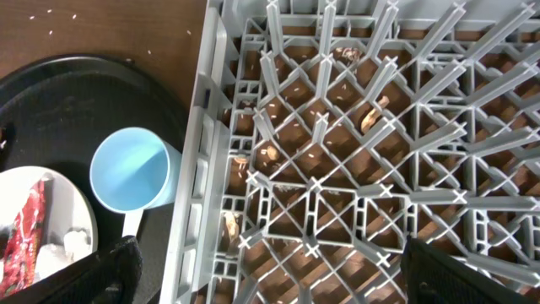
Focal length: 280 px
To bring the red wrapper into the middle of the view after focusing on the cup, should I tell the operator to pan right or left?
left

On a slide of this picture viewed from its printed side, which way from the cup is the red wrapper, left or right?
left

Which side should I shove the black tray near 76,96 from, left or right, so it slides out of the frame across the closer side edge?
right

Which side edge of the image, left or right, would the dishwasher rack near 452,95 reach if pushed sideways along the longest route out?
left

